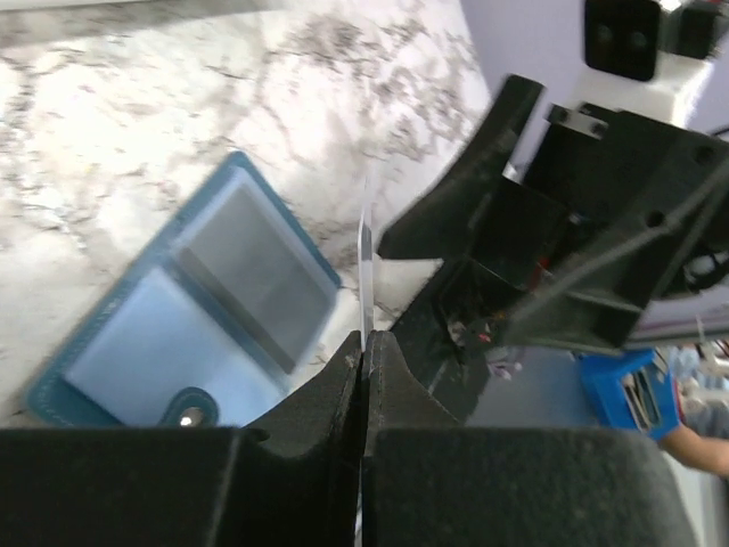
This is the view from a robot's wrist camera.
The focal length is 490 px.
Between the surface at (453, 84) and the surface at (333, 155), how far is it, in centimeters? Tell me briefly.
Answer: Measured in 3D, the distance from the surface at (333, 155) to the surface at (453, 84) is 28.1cm.
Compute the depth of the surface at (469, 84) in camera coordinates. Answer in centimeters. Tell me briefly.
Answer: From where the picture was taken, the surface at (469, 84) is about 60.2cm away.
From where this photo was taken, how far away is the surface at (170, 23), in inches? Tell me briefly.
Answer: Measured from the camera, the surface at (170, 23) is 9.9in away.
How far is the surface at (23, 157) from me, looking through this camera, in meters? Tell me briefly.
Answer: Measured from the camera, the surface at (23, 157) is 0.187m away.
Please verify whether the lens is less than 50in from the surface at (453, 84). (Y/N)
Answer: Y
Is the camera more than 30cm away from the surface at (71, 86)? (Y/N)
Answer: N
